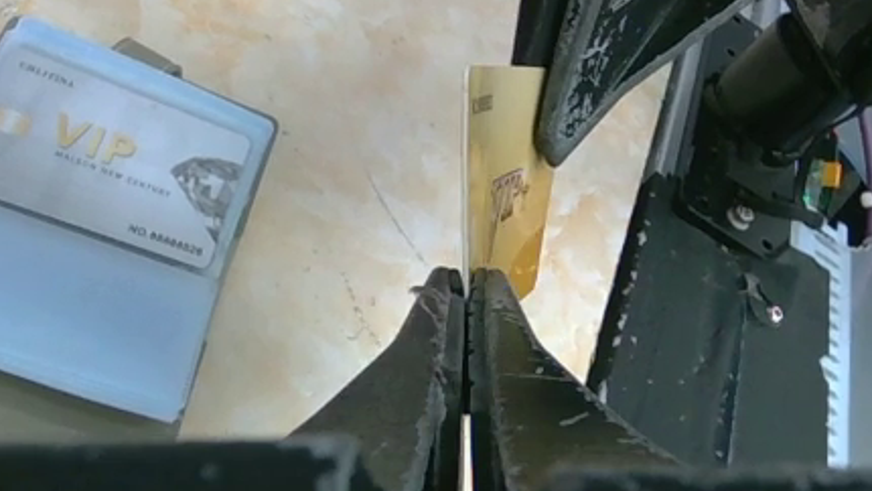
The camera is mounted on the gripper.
**If someone wants the gripper to back off from the silver-grey credit card at (86, 155), which way, right or left, should they move it in the camera's view?**
Right

**Which way could the gold card at (510, 175) slide in the image and risk hitting the silver-grey credit card at (86, 155), right or left?**
Left

**Which would a tape measure from the camera show a bigger reading for, the silver-grey credit card at (86, 155) or the gold card at (510, 175)?**
The silver-grey credit card

